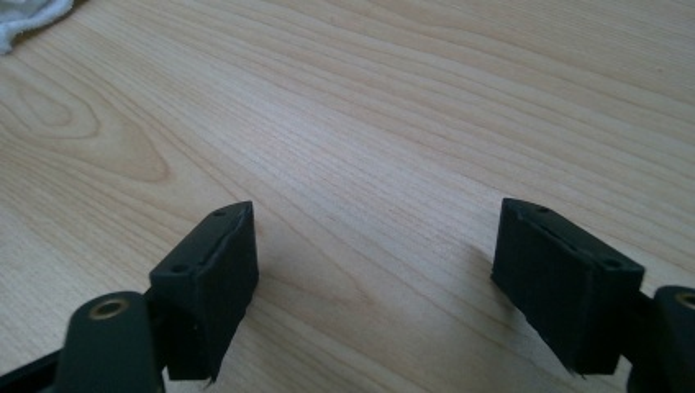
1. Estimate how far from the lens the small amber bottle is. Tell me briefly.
I can't find the small amber bottle in this picture.
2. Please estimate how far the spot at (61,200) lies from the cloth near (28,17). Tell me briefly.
Just about 11.0 cm.
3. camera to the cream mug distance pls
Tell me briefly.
I'd need a view that shows the cream mug, and this one doesn't.
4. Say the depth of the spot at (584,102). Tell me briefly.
About 14.2 cm.
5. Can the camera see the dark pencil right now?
No
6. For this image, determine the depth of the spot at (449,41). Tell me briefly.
About 15.8 cm from the camera.
